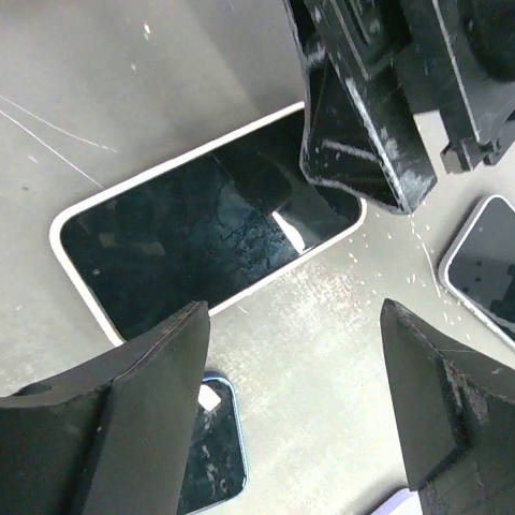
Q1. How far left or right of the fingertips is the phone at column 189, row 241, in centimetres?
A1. 5.1 left

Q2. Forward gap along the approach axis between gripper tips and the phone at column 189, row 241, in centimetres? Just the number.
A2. 5.6

